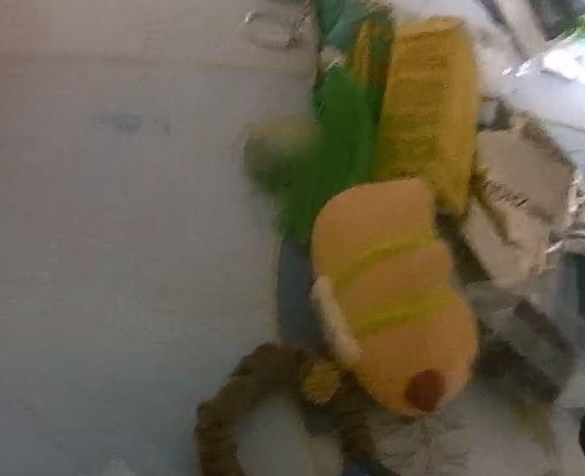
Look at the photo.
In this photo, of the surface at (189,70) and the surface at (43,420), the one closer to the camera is the surface at (43,420).
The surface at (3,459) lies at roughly 159 mm from the camera.
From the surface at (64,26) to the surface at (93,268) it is 144 mm.
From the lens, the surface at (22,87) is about 246 mm away.
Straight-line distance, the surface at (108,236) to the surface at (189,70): 108 mm.
